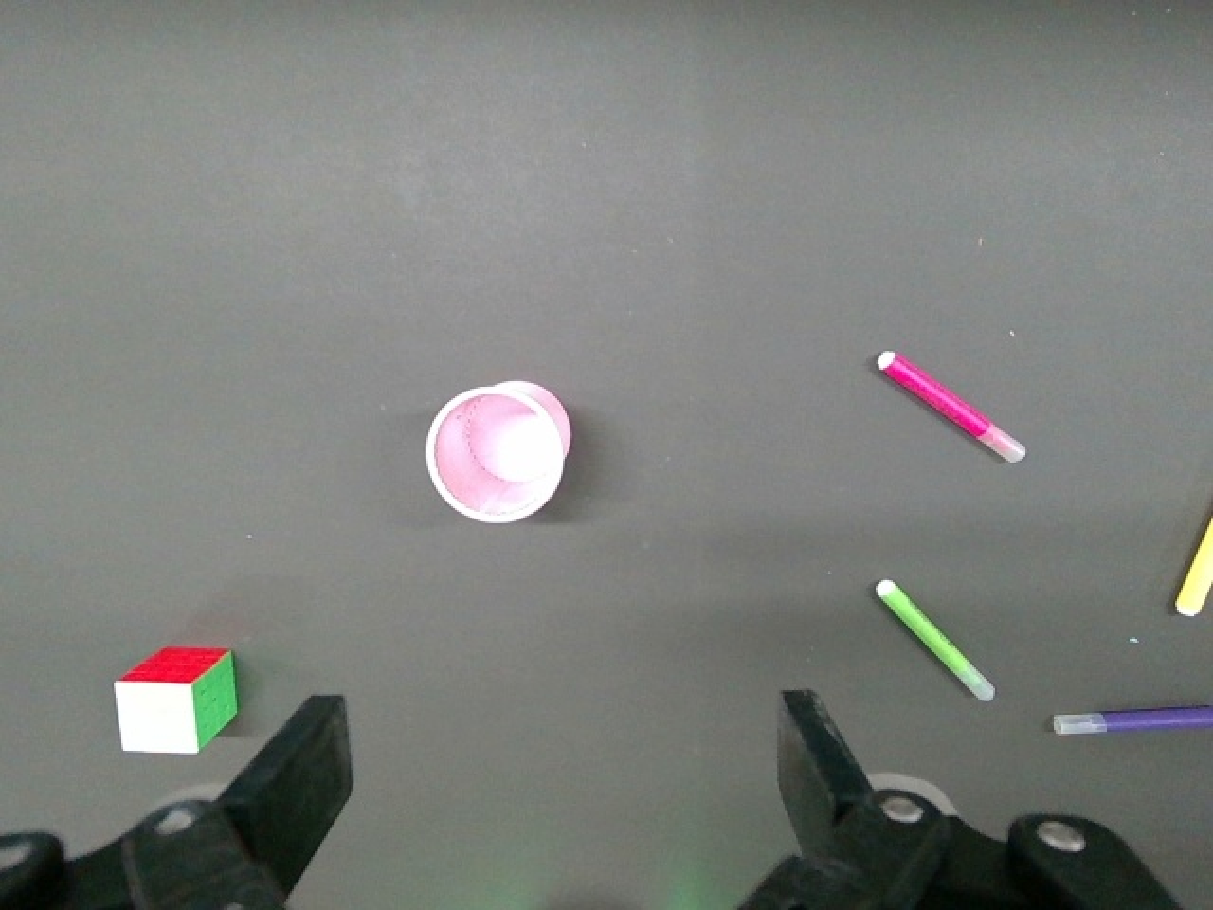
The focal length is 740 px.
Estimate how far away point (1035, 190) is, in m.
0.522
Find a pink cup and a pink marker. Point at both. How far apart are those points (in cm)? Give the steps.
Pink cup: pixel (499, 436), depth ≈ 56.8 cm
Pink marker: pixel (912, 378), depth ≈ 54.4 cm
Difference across the image ≈ 31.3 cm
Depth difference = 56.8 − 54.4 = 2.4 cm
Distance = √(difference across the image² + depth difference²) = √(31.3² + 2.4²) = 31.4 cm
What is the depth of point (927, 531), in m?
0.574
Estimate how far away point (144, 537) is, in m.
0.602
